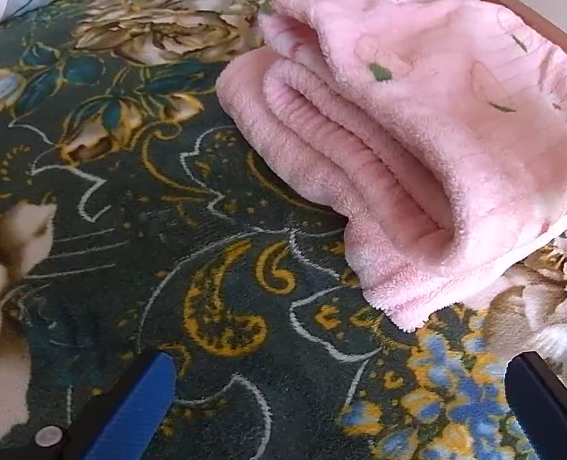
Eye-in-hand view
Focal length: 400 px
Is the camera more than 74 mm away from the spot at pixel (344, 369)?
Yes.

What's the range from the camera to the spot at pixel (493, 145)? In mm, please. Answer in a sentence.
Looking through the camera, the spot at pixel (493, 145) is about 150 mm away.

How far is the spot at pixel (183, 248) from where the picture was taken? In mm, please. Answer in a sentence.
The spot at pixel (183, 248) appears at a camera distance of 201 mm.

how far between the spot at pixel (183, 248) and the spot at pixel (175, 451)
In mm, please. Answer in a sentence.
Measured point to point, the spot at pixel (183, 248) and the spot at pixel (175, 451) are 100 mm apart.

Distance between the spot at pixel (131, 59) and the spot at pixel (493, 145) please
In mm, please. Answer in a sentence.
Measured in 3D, the distance from the spot at pixel (131, 59) to the spot at pixel (493, 145) is 283 mm.

